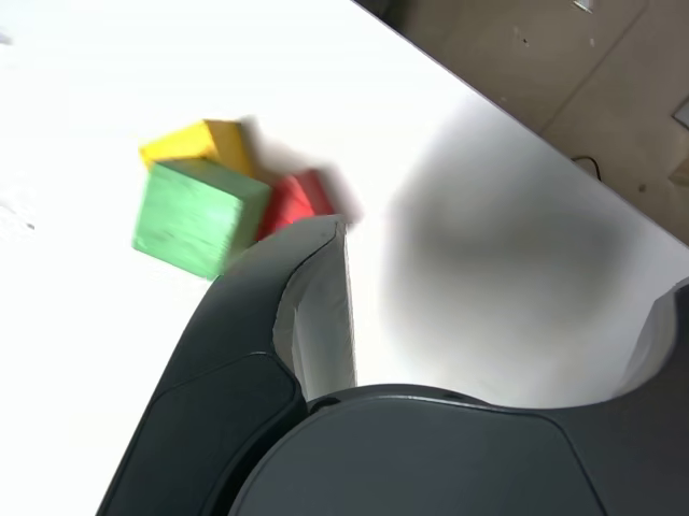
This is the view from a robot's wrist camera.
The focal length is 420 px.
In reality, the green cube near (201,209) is 5 cm wide.
